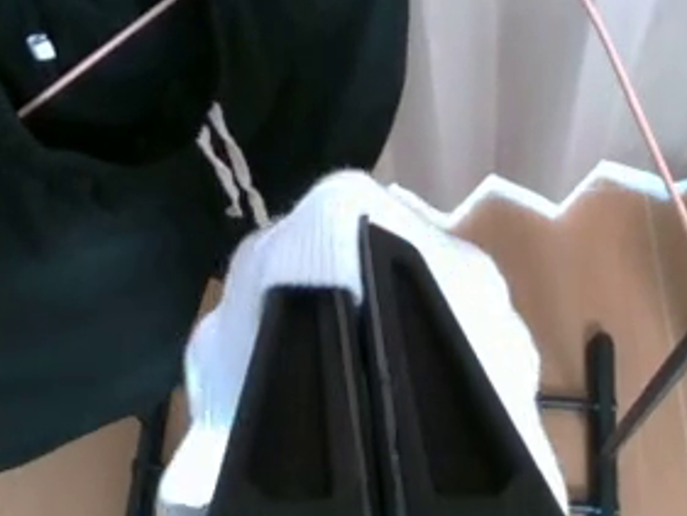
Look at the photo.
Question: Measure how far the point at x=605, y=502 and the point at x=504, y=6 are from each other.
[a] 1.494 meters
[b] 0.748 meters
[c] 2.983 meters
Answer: [b]

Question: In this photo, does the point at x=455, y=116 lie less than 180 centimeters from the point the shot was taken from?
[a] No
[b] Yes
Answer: [b]

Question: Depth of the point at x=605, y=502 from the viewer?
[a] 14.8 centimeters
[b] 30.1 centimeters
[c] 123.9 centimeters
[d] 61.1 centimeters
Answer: [c]

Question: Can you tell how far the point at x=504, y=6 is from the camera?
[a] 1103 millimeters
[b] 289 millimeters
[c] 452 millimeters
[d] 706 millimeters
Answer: [a]

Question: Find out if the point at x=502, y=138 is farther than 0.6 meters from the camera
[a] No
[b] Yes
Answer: [b]

